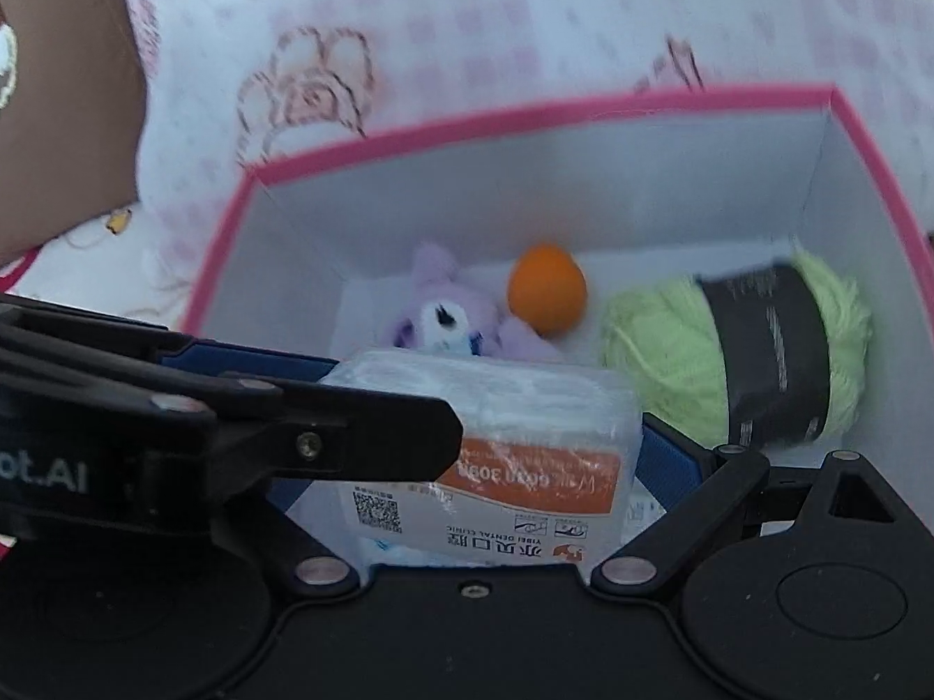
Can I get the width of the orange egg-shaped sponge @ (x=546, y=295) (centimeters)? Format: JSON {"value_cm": 4.1}
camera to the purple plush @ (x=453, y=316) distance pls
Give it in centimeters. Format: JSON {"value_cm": 24.3}
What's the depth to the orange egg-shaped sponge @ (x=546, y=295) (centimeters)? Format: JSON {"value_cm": 24.4}
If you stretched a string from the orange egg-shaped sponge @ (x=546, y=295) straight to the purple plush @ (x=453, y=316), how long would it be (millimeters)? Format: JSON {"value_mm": 45}
